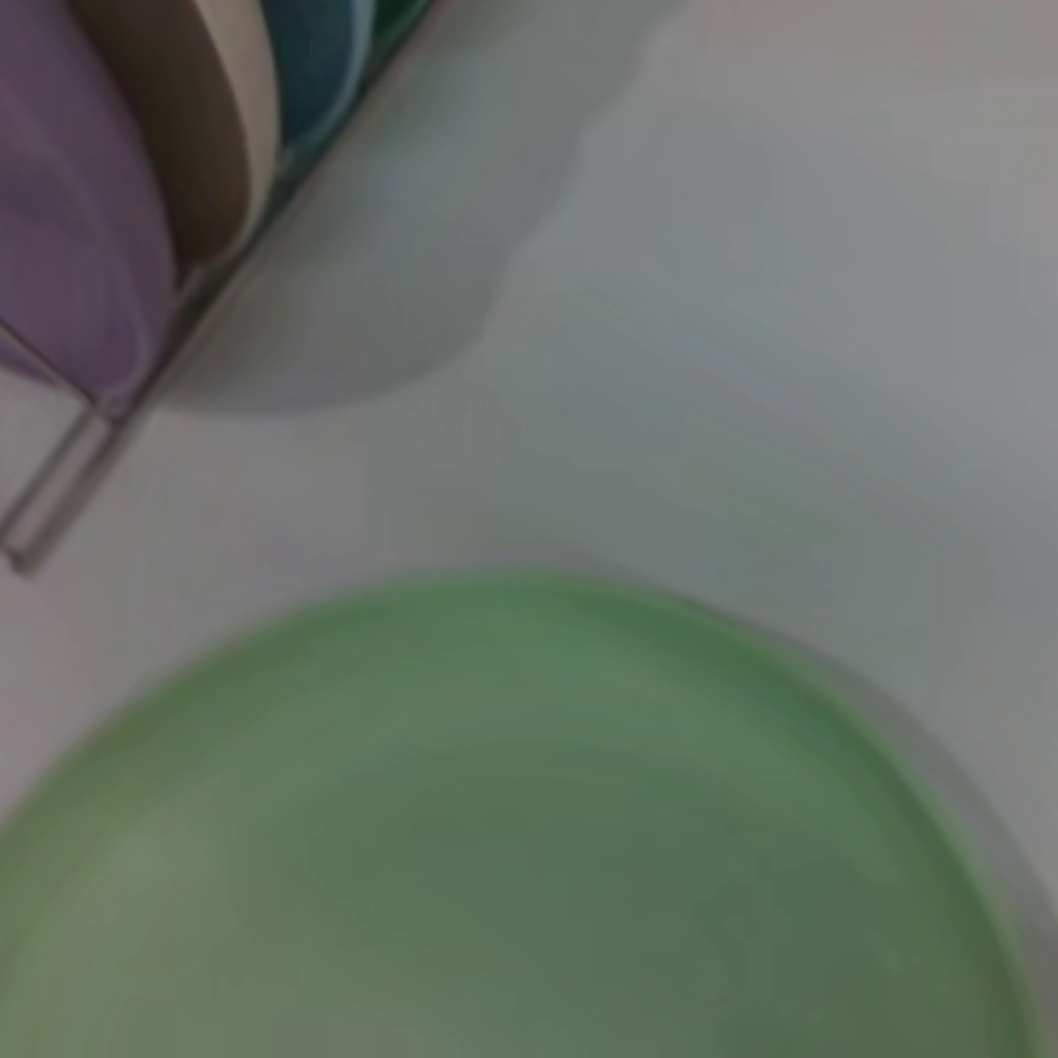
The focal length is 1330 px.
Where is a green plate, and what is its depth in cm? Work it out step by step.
Position in the image: (501, 838)
Edges: (14, 817), (933, 817)
Size in pixels = 933 - 14 = 919 px
Real size ~ 17.1 cm
Depth = focal length * real size / size in pixels = 1330 * 17.1 / 919 = 24.7 cm
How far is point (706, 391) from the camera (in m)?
0.28
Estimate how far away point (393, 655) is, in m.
0.26
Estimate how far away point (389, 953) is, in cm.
23.8
